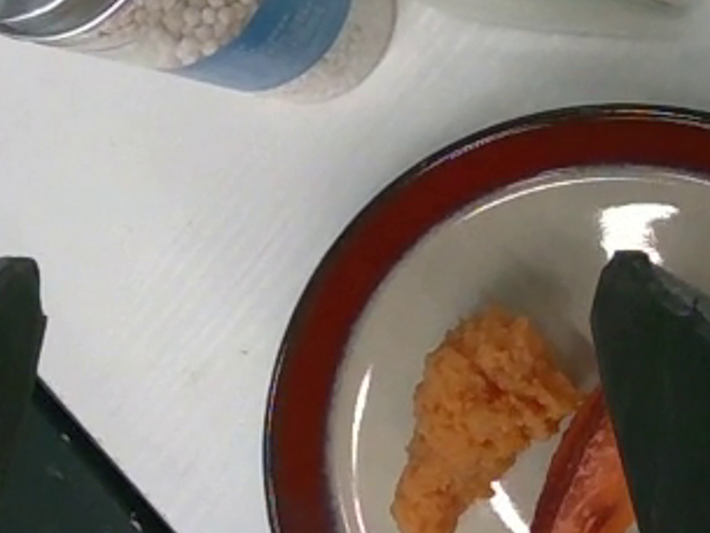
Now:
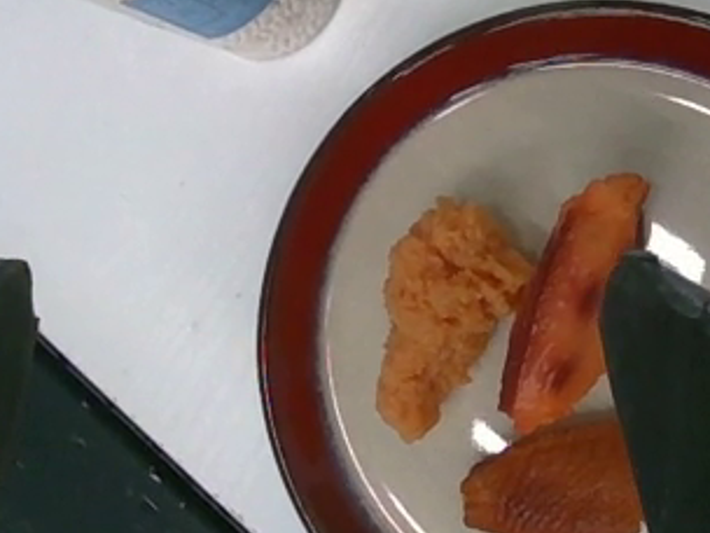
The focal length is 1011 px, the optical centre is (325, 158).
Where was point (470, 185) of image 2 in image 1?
[518, 287]
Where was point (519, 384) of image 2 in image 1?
[555, 524]
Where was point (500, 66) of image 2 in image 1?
[565, 162]
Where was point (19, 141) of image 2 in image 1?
[13, 146]
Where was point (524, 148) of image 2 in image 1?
[577, 249]
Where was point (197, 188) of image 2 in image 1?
[208, 229]
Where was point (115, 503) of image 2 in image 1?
out of view
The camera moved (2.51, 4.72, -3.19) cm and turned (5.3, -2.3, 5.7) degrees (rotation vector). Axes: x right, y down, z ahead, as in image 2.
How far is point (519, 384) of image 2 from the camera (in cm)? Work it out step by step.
Match in image 1: (555, 524)
Lens distortion: small
Without the rotation = (555, 524) rotated by (-5.3, 2.3, -5.7) degrees = (650, 610)
Parallax in y = 610 - 384 = 226 px
Pixels from centre = 610 - 158 = 452 px
Depth = (focal length · move down - pixels from centre · move ahead) / parallax = (1011 · 4.72 - 452 · (-3.19)) / 226 = (4771.92 - (-1441.88)) / 226 = 6213.8 / 226 = 27.5 cm
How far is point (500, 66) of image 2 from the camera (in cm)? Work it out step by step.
Match in image 1: (565, 162)
Lens distortion: small
Without the rotation = (565, 162) rotated by (-5.3, 2.3, -5.7) degrees = (613, 230)
Parallax in y = 230 - 66 = 164 px
Pixels from centre = 230 - 158 = 72 px
Depth = (focal length · move down - pixels from centre · move ahead) / parallax = (1011 · 4.72 - 72 · (-3.19)) / 164 = (4771.92 - (-229.68)) / 164 = 5001.6 / 164 = 30.5 cm
